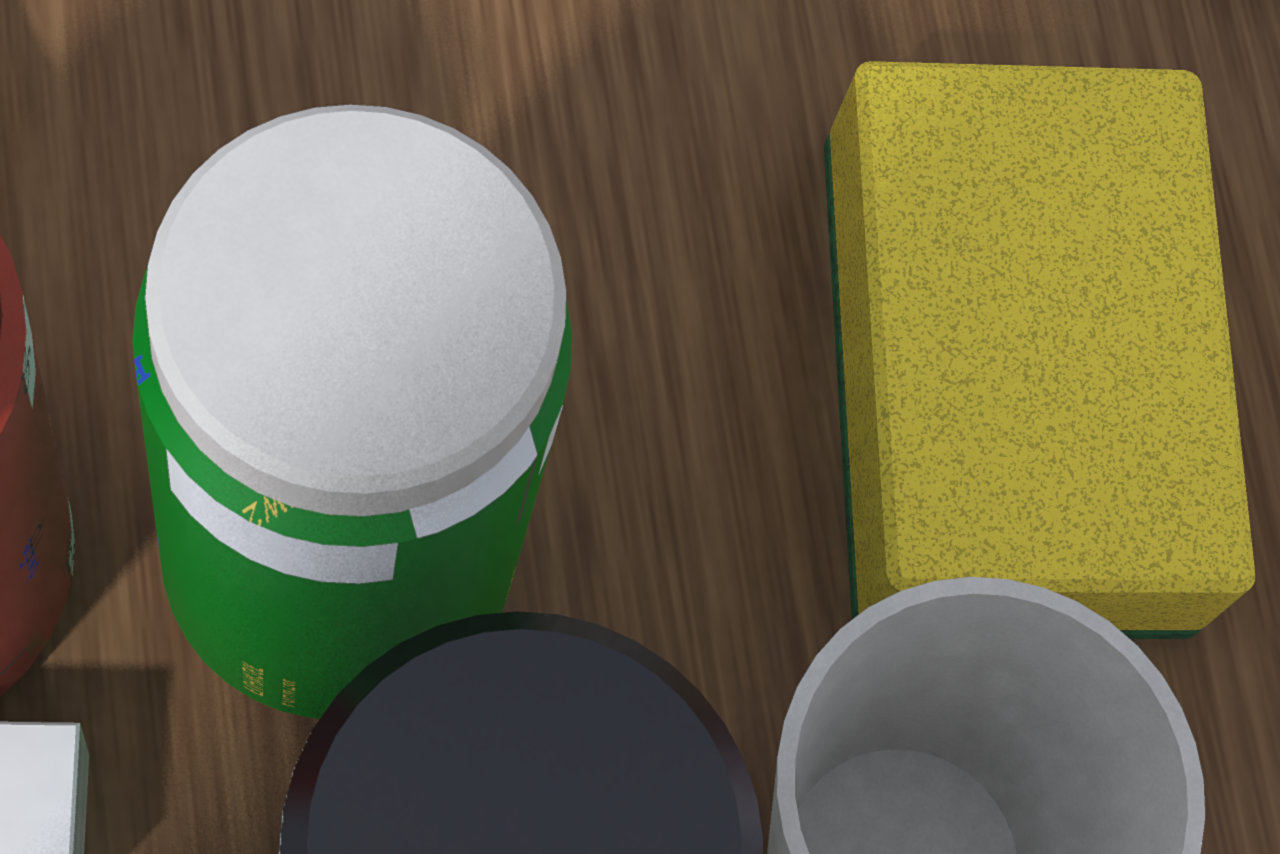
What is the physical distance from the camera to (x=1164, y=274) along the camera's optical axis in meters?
0.548

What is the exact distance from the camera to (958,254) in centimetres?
54.4

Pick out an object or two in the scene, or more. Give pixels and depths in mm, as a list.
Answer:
- jar [345, 393]: 411 mm

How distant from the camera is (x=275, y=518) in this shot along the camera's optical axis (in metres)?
0.422

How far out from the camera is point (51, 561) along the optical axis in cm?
50.1

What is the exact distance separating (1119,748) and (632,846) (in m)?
0.112

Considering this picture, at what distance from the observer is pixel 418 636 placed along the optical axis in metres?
0.434

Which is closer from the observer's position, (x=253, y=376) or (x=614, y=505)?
(x=253, y=376)

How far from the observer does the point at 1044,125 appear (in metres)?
0.556

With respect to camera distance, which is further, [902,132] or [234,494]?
[902,132]

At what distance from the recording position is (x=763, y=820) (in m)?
0.540

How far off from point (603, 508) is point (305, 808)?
15.0 centimetres

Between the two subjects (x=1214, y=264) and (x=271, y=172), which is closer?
(x=271, y=172)

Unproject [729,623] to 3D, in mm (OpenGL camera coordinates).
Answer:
(18, -39, -552)

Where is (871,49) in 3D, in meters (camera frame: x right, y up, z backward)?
(0.050, 0.081, -0.599)

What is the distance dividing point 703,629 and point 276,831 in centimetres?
9.2

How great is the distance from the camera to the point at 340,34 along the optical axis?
0.585 meters

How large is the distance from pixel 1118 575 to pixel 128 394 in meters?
0.197
